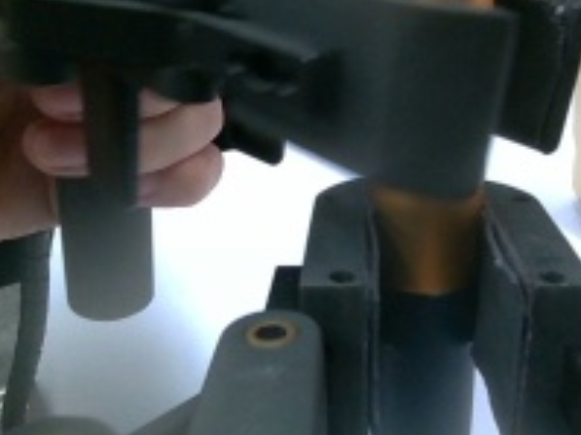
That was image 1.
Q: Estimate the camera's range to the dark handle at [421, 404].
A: Approximately 8.8 cm.
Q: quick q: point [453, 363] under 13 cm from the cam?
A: Yes.
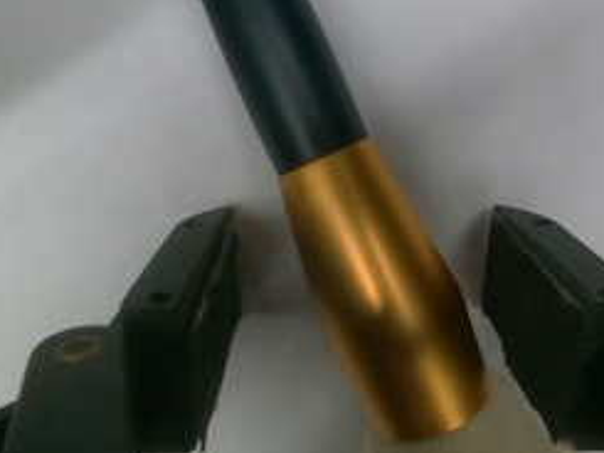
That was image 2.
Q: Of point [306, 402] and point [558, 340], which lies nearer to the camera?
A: Point [558, 340].
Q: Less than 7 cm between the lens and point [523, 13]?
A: No.
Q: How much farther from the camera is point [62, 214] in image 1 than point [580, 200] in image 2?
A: 7.8 cm.
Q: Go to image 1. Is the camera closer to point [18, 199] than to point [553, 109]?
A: No.
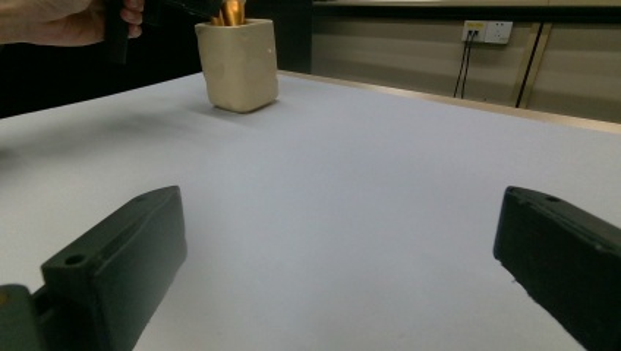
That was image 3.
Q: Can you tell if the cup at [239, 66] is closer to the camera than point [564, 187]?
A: No.
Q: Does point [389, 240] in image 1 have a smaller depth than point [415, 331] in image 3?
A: Yes.
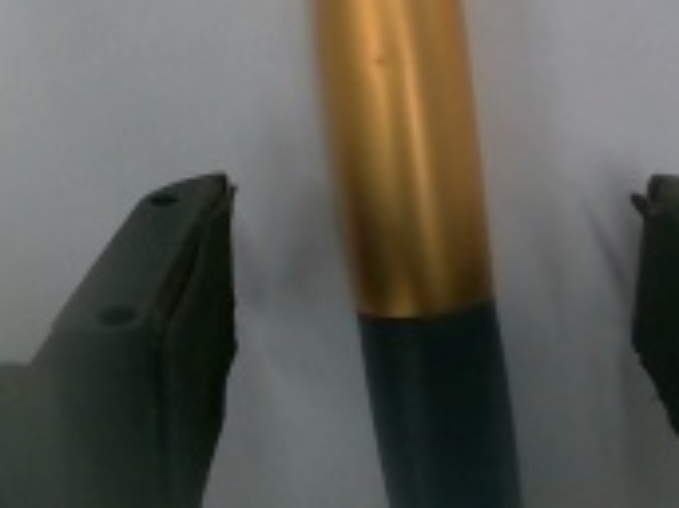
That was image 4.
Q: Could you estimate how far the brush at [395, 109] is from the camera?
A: Approximately 9.5 cm.
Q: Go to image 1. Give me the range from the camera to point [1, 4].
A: Approximately 10.2 cm.
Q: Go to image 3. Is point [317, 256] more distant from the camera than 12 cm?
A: Yes.
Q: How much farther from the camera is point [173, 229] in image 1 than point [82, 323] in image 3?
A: 37.6 cm.
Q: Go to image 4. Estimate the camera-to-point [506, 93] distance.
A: Approximately 11.2 cm.
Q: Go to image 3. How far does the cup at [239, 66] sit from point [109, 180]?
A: Approximately 19.9 cm.
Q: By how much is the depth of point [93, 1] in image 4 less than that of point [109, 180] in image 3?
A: 17.7 cm.
